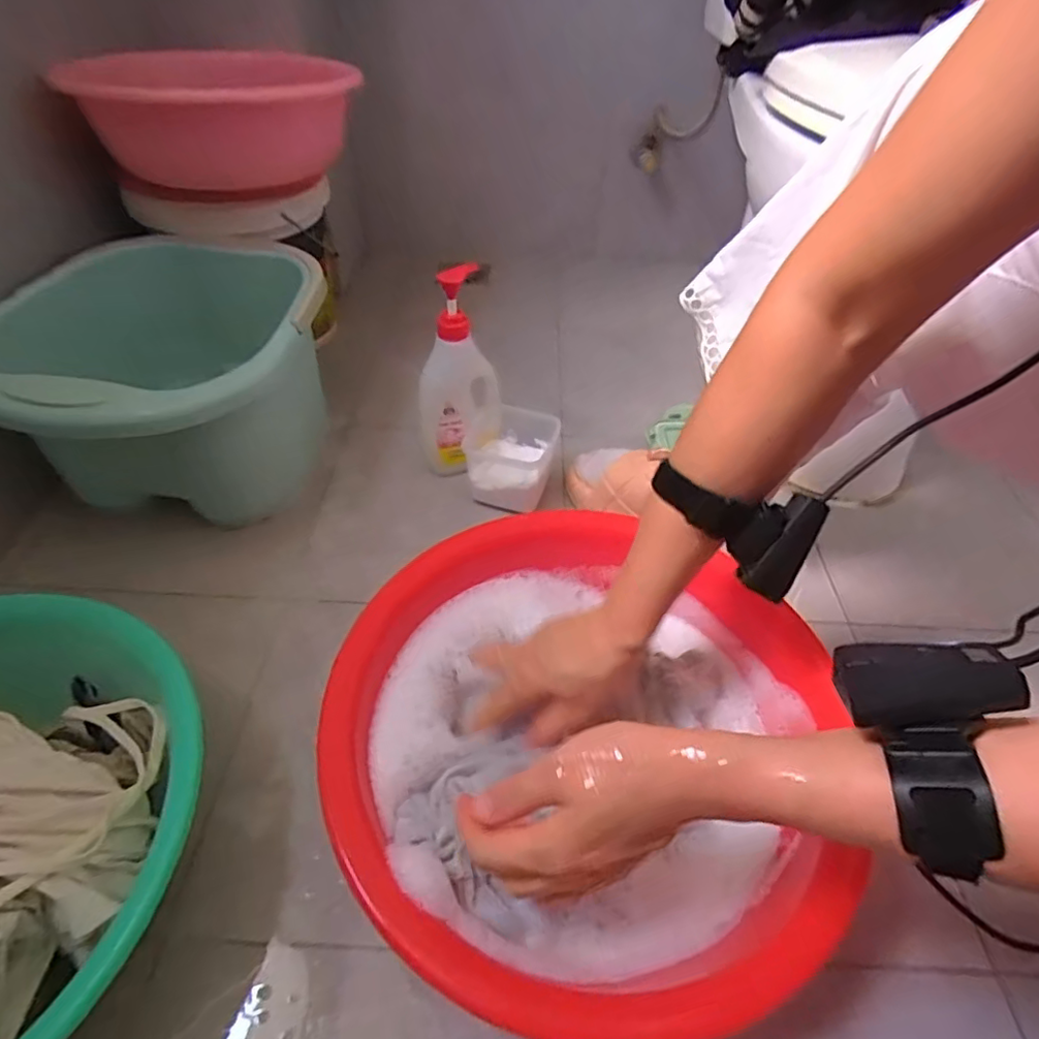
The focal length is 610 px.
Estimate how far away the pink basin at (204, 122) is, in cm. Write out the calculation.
Opposite edges: (47, 83), (361, 83)
Actual span ~ 37.8 cm
Span in the image = 361 - 47 = 314 px
Distance from the camera = focal length * actual span / span in the image = 610 * 37.8 / 314 = 73.4 cm
